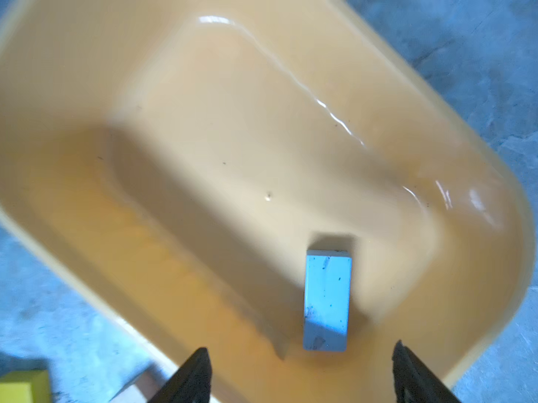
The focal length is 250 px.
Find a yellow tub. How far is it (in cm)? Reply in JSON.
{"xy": [50, 95], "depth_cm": 13.6}
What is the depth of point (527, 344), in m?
0.178
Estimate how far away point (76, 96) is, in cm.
14.8
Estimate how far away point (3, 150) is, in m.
0.124
